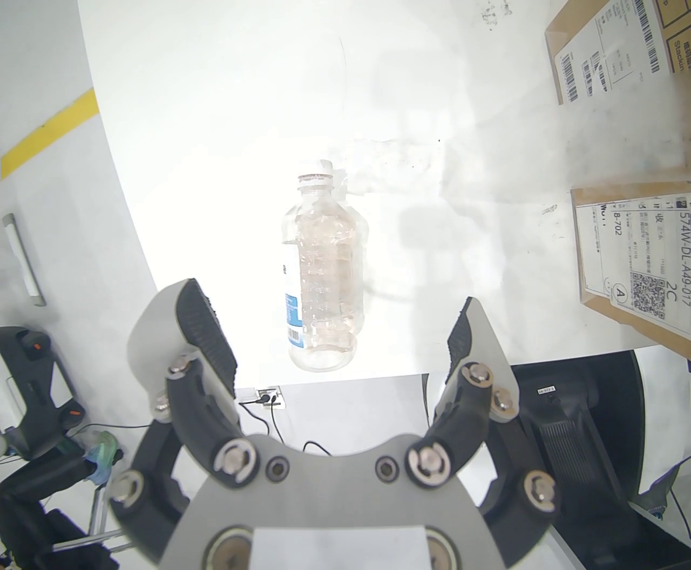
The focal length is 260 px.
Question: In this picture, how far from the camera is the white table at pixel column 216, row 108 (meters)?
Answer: About 0.250 meters.

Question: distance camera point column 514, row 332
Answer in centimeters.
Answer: Somewhere near 25.3 centimeters.

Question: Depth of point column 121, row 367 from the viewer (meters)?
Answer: Its depth is about 1.209 meters.

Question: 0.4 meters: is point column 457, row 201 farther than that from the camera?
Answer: no

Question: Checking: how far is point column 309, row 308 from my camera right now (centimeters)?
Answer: Depth: 22.3 centimeters.

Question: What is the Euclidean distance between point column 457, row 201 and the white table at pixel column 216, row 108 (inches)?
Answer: Looks like 10.0 inches.

